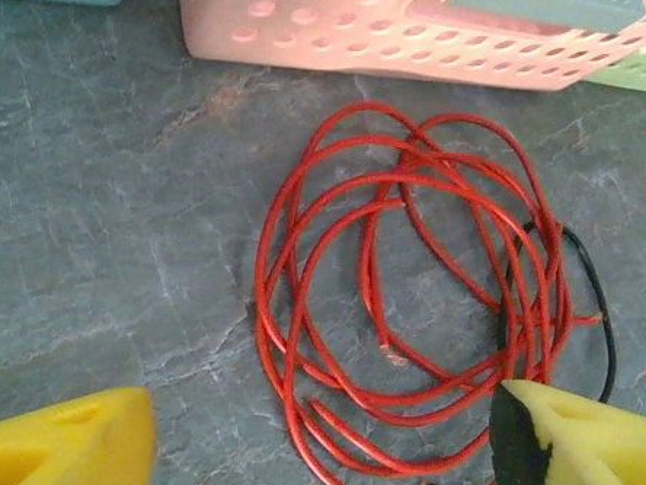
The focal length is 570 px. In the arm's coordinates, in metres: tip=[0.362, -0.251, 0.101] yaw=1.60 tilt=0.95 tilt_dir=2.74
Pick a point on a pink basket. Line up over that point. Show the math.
Pink basket: pixel (335, 12)
Where the gripper would land: (173, 420)
Error right in the picture: about 0.029 m
Error up in the picture: about 0.120 m
Picture right, in the arm's axes = (cos(yaw), sin(yaw)) = (cos(1.60), sin(1.60)) = (-0.029, 1.000)
Picture up, in the arm's axes = (-sin(yaw), cos(yaw)) = (-1.000, -0.029)
Move = error right * picture right + error up * picture up = 0.029 * (-0.029, 1.000) + 0.120 * (-1.000, -0.029) = (-0.121, 0.026) m
New position = tip + move = (0.362, -0.251) + (-0.121, 0.026) = (0.241, -0.225) m
Distance to move = sqrt((-0.121)^2 + 0.026^2) = 0.124 m
Lined up before the move (within 0.02 m)? 0.124 >= 0.02, so no
